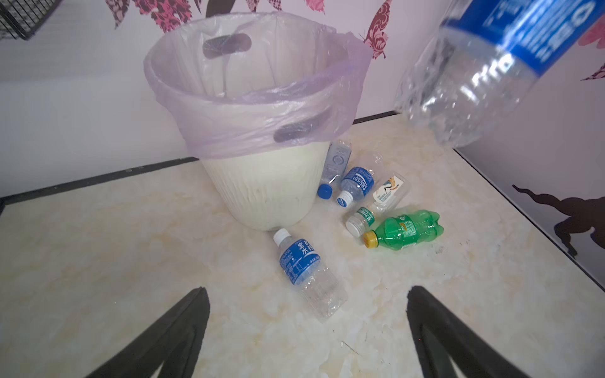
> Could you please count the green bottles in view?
There is one green bottle.
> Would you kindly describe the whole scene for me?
A pale bin lined with a thin purple bag stands on a light, marbled floor near the corner of a room, with several drink bottles lying around it. Another bottle is close to the camera at the upper right, and two dark gripper fingers reach in from the bottom. The walls have pink and dark decorations on them.
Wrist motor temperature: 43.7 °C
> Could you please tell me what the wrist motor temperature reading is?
The wrist motor temperature is 43.7 °C.
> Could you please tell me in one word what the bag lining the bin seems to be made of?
Plastic
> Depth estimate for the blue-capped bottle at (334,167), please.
Roughly 49.8 cm.
